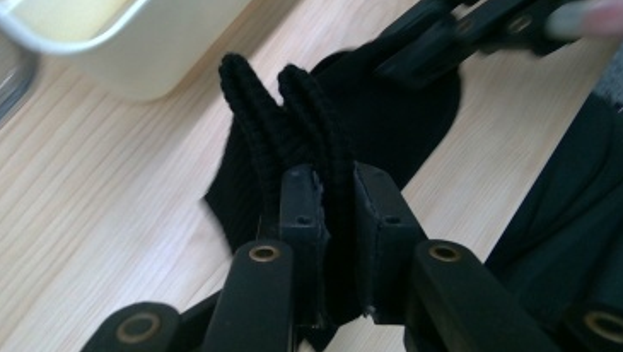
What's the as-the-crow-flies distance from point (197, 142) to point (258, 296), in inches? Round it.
~6 in
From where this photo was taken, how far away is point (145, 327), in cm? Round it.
~6 cm
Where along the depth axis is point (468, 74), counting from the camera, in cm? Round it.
~22 cm
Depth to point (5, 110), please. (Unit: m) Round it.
~0.20 m
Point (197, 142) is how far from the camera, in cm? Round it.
~21 cm
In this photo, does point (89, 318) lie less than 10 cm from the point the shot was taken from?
no
